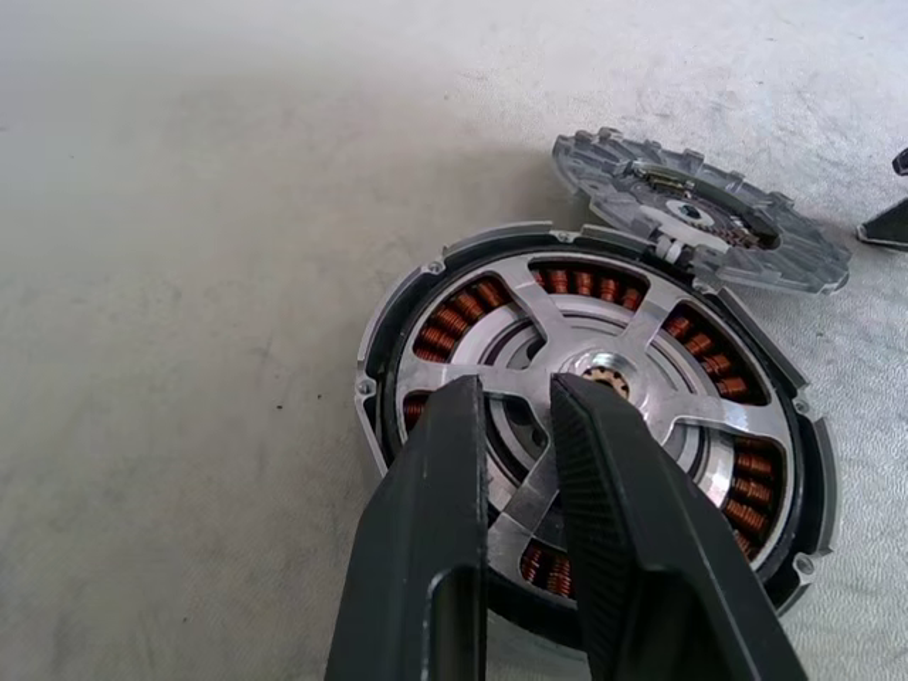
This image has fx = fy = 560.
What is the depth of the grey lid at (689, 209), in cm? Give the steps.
True span ≈ 9.5 cm
Edge pixels: (555, 143), (841, 284)
Span in the image = √((841 − 555)² + (284 − 143)²) = 319 px
Depth = focal length × true span ÷ span in the image = 560 × 9.5 ÷ 319 = 16.7 cm
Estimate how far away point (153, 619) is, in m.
0.097
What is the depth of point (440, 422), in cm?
7.9
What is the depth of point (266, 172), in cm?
17.4
